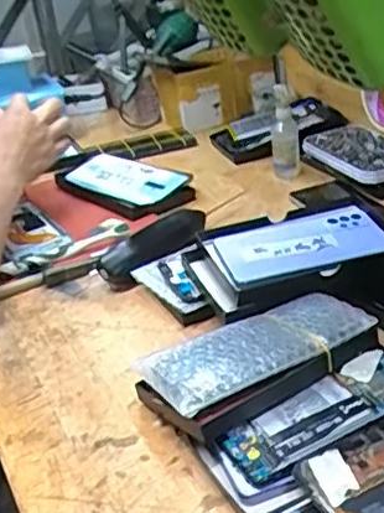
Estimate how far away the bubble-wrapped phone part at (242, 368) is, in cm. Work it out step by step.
Opposite edges: (150, 410), (374, 317)
True size ≈ 18.7 cm
Size in the image = √((374 - 150)² + (410 - 317)²) = 243 px
Focal length ≈ 700 px
Depth = focal length × true size / size in the image = 700 × 18.7 / 243 = 53.9 cm
